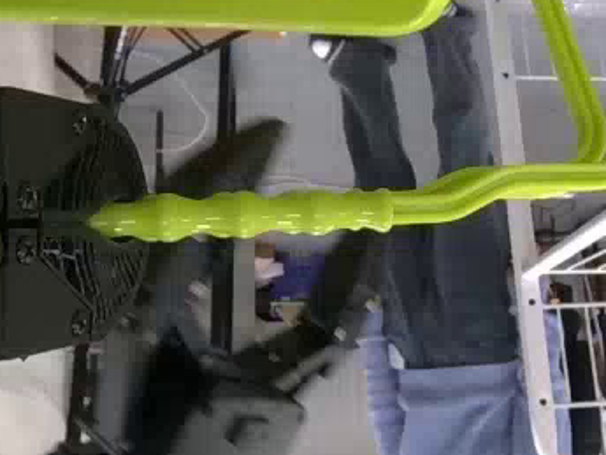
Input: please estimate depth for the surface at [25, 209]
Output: 0.14 meters
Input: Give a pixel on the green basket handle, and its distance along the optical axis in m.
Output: [276, 215], 0.16 meters
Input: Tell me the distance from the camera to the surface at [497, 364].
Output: 1.19 meters
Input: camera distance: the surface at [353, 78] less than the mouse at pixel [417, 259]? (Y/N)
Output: not in the image
